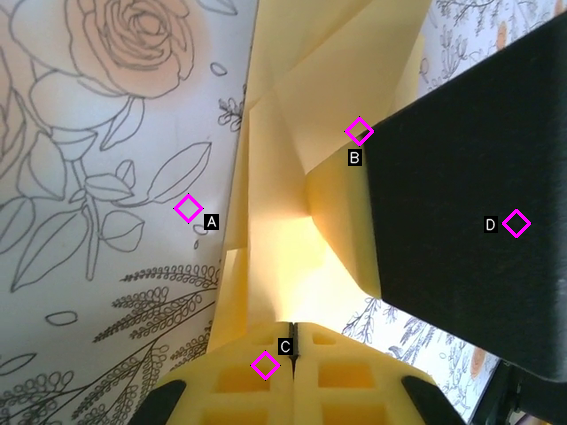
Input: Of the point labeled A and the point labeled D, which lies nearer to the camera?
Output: the point labeled D
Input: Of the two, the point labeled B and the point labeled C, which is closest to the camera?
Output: the point labeled C
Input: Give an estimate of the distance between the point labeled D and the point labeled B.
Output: 8.6 centimeters
